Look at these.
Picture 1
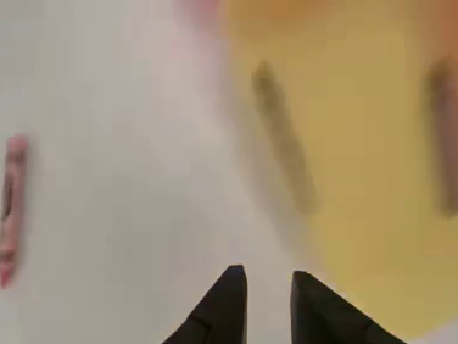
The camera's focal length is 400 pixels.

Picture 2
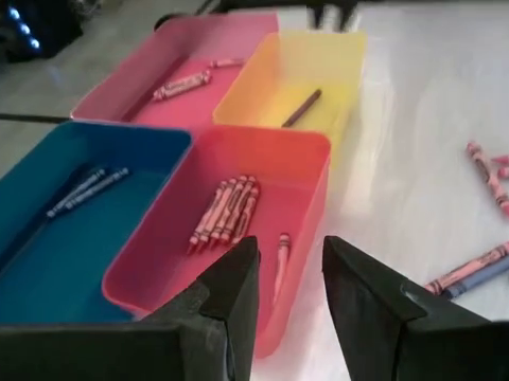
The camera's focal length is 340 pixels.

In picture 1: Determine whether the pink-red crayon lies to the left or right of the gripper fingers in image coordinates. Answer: left
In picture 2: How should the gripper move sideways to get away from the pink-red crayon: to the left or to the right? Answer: left
